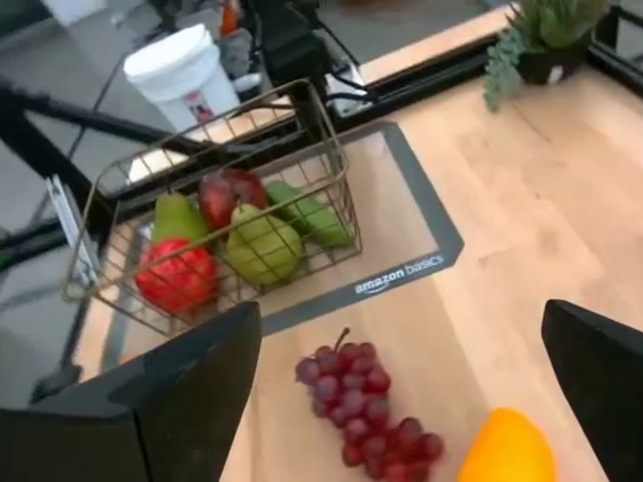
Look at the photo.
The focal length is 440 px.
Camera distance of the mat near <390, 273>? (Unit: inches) 17.0
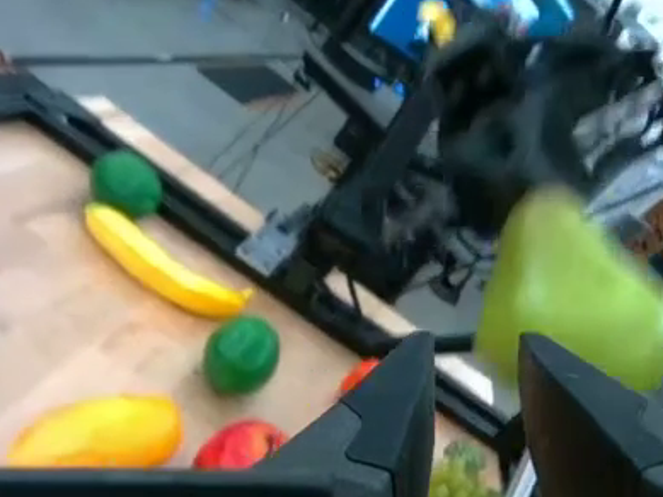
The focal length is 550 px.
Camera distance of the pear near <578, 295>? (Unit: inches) 7.4
